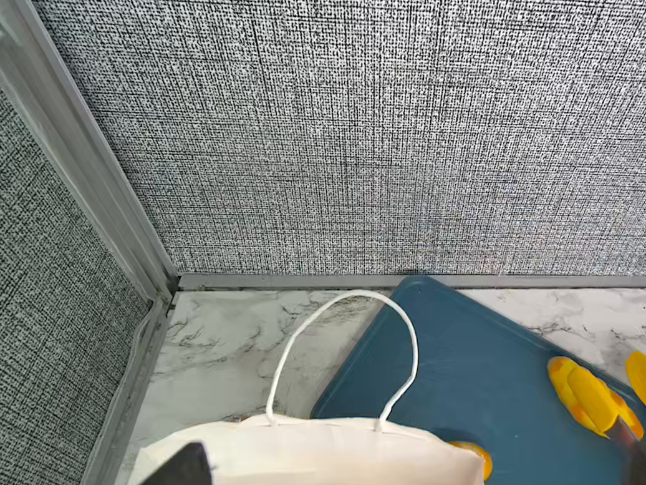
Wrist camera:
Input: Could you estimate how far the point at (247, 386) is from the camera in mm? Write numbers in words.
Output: five hundred fifty-seven millimetres
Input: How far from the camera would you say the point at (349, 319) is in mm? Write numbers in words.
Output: five hundred ninety-four millimetres
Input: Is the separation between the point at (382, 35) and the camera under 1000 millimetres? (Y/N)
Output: Y
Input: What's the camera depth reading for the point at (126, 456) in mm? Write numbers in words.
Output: five hundred thirty-two millimetres
